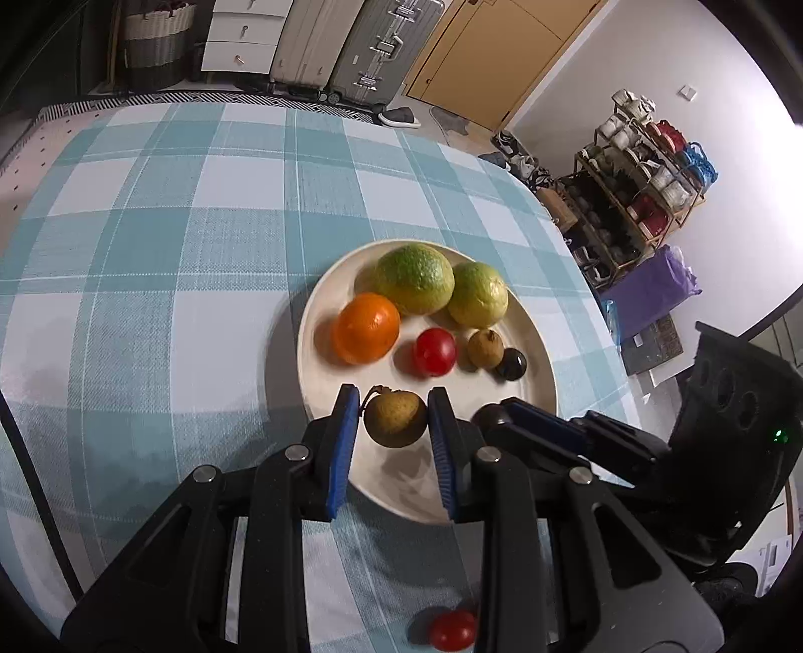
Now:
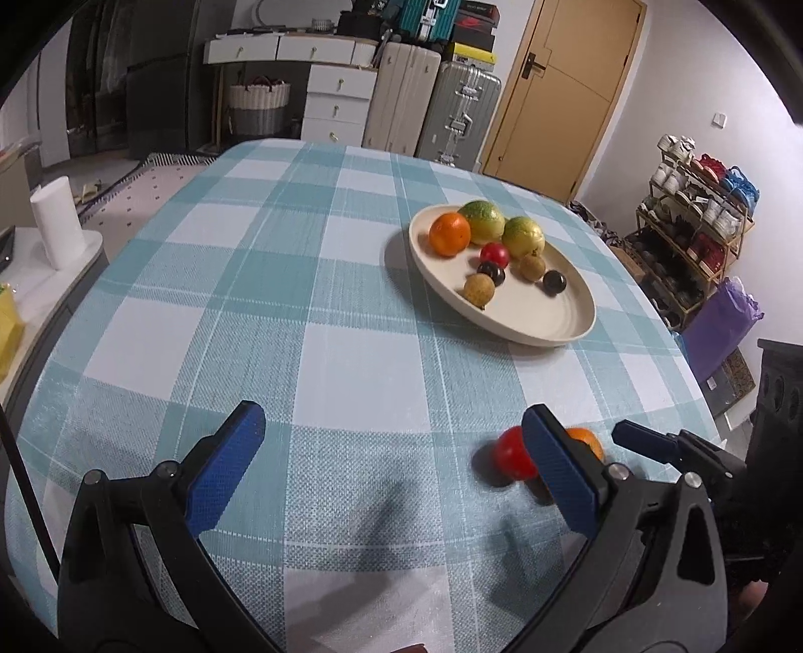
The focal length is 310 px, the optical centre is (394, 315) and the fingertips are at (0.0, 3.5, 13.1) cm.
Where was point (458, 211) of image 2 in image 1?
[382, 265]
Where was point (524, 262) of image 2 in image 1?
[474, 341]
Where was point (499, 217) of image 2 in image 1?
[445, 280]
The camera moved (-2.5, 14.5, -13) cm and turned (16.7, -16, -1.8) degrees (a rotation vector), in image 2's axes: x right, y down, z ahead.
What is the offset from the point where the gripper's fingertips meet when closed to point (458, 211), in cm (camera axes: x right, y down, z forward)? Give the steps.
Match in image 1: (382, 265)
Lens distortion: small
With the camera's turn undone = (382, 265) rotated by (-16.7, 16, 1.8) degrees = (471, 358)
Shift in y = 358 - 211 = 147 px
Pixels from centre = 358 - 315 = 43 px
Depth = (focal length × move down - pixels from centre × move ahead) / shift = (310 × 14.5 - 43 × (-13)) / 147 = (4495 - (-559)) / 147 = 5054 / 147 = 34.4 cm
Right of the camera ≈ 7.5 cm
Down from the camera ≈ -12.2 cm
Offset = (right, down, depth) - fingertips = (7.5, -12.2, 34.4) - (0.0, 3.5, 13.1) = (7.5, -15.7, 21.3) cm
Would the fingertips close on that exact spot? no
